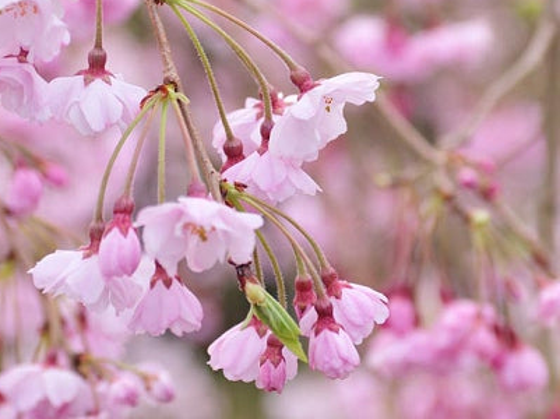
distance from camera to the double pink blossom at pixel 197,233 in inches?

14.1

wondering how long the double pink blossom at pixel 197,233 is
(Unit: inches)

0.9

